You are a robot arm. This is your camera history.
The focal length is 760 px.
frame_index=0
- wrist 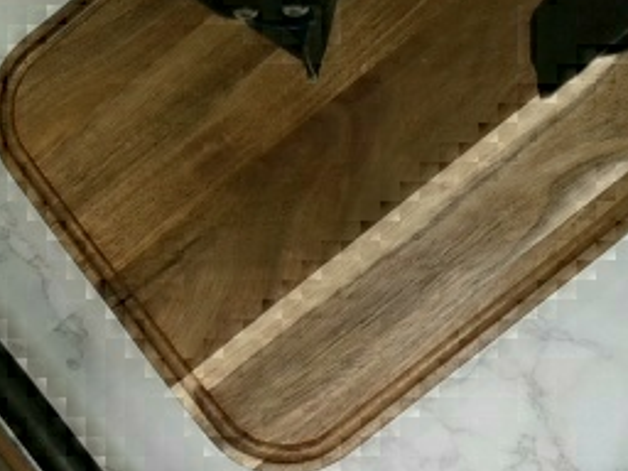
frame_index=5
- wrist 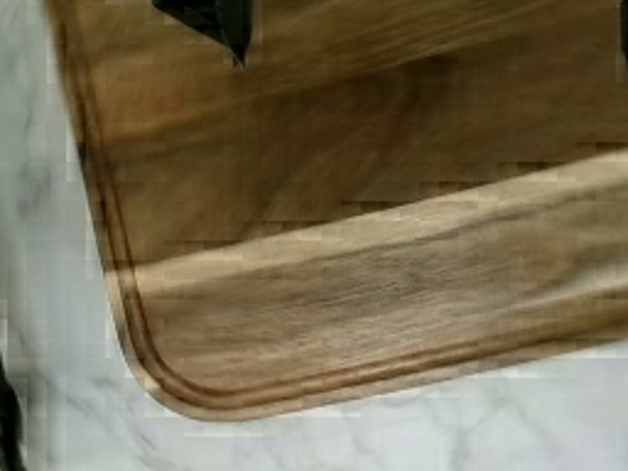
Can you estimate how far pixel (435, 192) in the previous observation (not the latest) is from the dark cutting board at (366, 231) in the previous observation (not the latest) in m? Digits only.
0.045
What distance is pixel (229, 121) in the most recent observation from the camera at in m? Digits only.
0.397
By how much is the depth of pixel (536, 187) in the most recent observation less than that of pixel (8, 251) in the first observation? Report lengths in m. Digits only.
0.064
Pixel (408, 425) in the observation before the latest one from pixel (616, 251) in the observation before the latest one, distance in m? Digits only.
0.154
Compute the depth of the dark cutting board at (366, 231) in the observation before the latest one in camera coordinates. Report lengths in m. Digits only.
0.431
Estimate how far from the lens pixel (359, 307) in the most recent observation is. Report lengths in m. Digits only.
0.386
